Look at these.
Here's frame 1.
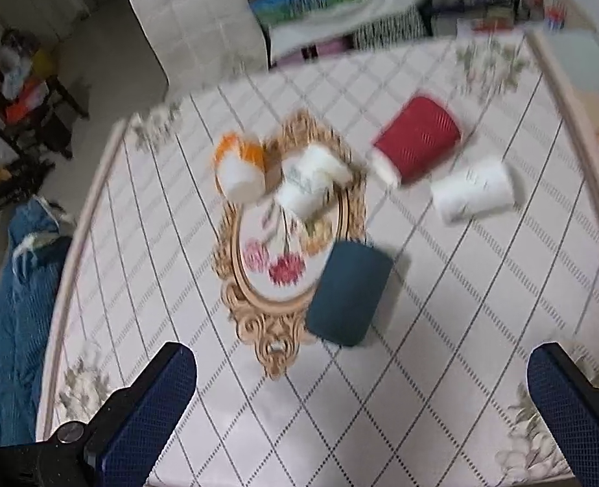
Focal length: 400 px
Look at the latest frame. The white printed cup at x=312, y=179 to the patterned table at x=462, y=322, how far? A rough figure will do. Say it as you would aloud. twenty-five centimetres
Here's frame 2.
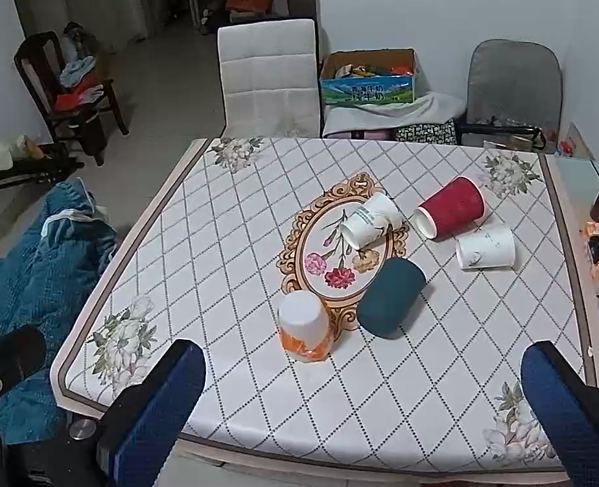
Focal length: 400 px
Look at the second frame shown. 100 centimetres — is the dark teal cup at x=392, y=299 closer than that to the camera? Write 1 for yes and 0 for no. 1
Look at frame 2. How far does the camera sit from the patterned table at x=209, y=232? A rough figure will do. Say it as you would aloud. seventy-nine centimetres
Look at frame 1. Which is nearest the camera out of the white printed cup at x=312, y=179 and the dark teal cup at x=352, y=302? the dark teal cup
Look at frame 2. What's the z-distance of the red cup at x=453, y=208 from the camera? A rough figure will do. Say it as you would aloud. sixty-eight centimetres
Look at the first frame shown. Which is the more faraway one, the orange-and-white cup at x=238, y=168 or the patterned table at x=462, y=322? the orange-and-white cup
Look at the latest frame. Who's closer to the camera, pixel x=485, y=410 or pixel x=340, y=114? pixel x=485, y=410
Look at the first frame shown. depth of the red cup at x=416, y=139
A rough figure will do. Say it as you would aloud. forty-seven centimetres
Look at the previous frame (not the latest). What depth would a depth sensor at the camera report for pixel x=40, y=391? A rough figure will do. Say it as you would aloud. ninety-three centimetres
